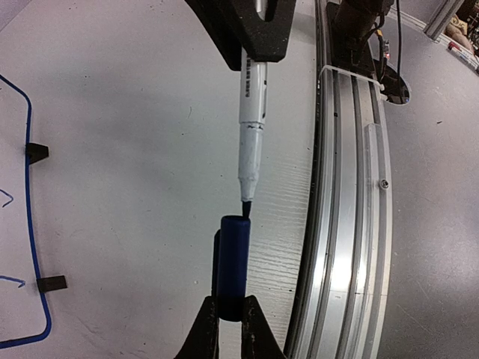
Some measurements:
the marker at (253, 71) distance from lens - 8.9 cm
